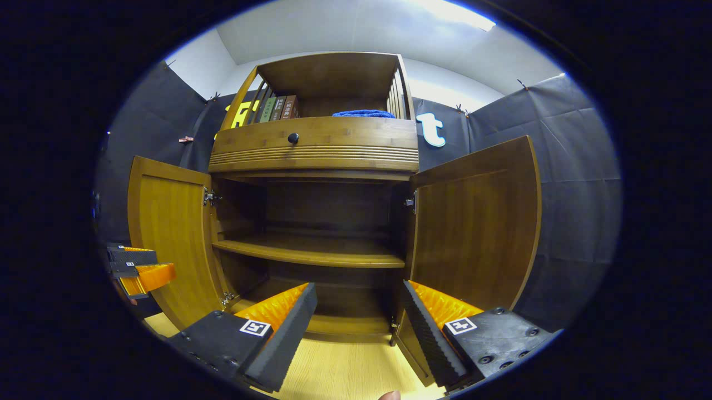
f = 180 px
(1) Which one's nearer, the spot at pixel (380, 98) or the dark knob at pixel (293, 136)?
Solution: the dark knob at pixel (293, 136)
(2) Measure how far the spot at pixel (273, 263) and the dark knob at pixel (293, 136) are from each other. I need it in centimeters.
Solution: 68.2 centimeters
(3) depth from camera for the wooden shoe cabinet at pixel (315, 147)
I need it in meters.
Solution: 0.367 meters
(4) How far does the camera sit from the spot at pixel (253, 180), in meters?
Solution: 0.503 meters
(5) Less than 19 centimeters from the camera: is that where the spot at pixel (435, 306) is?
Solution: yes
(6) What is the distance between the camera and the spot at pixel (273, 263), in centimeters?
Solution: 74.7 centimeters
